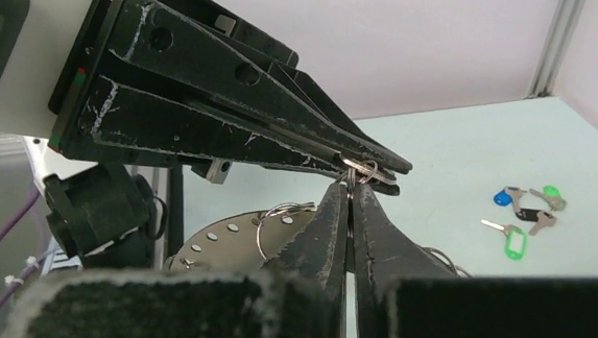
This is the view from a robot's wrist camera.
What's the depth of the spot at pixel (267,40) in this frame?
Roughly 20.5 cm from the viewpoint.
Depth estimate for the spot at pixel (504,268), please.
It's 52.5 cm away.
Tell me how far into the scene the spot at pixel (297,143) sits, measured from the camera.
About 18.0 cm.
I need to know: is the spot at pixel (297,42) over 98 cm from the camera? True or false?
False.
